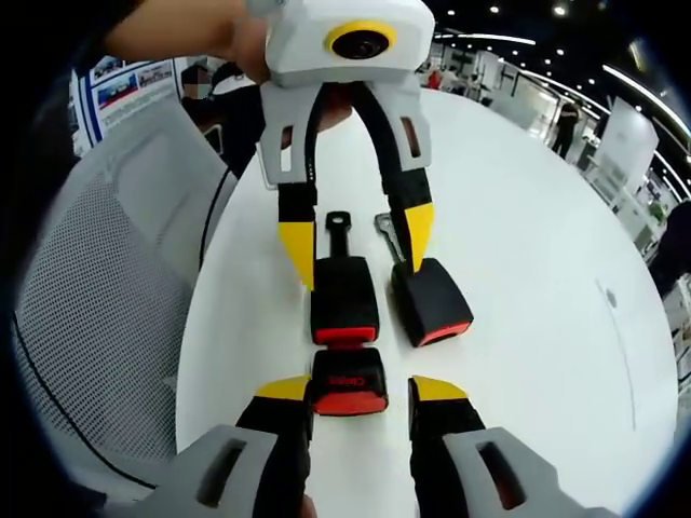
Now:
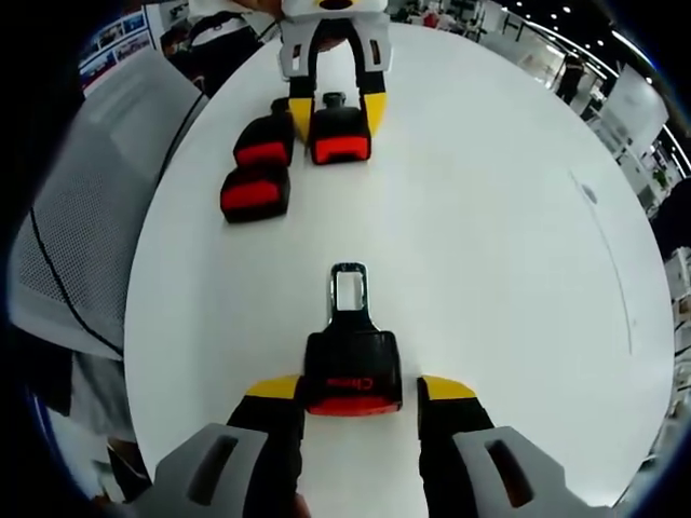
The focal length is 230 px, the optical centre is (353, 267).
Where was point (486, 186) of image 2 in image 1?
[540, 338]
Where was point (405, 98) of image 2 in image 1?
[465, 223]
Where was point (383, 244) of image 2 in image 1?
hidden
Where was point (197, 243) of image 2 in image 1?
hidden
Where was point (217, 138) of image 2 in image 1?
[260, 260]
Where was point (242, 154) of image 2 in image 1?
[321, 331]
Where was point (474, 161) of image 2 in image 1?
[532, 309]
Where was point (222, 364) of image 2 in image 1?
out of view
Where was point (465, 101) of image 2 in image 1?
[514, 217]
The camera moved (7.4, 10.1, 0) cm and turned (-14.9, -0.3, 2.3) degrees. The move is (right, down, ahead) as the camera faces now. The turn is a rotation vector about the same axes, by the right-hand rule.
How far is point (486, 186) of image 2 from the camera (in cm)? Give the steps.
In image 1: (540, 338)
Lens distortion: too large to triangulate
Depth ≈ 18.8 cm
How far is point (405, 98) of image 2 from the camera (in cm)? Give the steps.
In image 1: (465, 223)
Lens distortion: too large to triangulate
Depth ≈ 24.8 cm
